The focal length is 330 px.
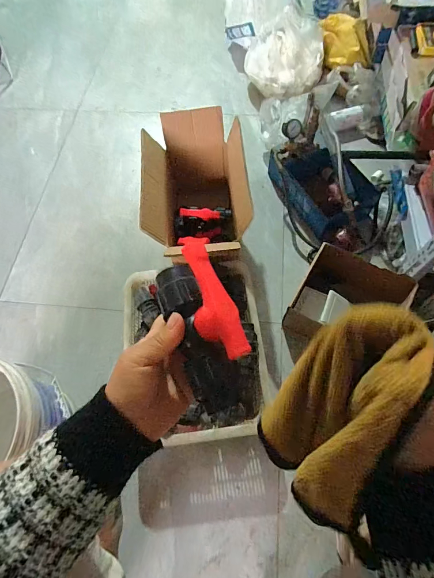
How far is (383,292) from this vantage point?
0.776 metres

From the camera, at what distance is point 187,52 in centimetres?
142.5

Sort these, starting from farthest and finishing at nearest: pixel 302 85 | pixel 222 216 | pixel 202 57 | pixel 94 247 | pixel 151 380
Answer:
pixel 202 57
pixel 302 85
pixel 94 247
pixel 222 216
pixel 151 380

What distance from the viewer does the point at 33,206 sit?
1.088m

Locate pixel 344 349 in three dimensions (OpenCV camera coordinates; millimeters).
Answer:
(90, 42, 230)

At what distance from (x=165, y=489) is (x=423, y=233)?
85.7cm

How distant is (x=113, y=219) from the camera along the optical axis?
1.051 meters

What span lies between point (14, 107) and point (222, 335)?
1.601 metres

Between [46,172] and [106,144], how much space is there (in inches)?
9.44

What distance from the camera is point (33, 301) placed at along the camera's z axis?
0.943 m

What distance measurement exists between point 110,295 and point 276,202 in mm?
594

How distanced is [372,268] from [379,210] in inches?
10.93

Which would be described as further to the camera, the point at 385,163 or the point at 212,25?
the point at 212,25

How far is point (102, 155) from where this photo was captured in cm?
118.4

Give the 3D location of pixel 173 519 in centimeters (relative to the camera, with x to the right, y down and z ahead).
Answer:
(-9.3, 49.1, 70.0)

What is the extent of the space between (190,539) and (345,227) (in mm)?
842

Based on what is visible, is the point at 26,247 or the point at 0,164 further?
the point at 0,164

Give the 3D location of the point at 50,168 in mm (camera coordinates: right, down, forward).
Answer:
(-603, -436, 1174)

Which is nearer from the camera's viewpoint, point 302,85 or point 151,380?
point 151,380

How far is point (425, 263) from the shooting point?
760 mm

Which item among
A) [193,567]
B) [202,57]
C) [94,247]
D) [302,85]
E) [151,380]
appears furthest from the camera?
[202,57]

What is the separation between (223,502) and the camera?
715 mm

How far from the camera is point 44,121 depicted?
1.306m
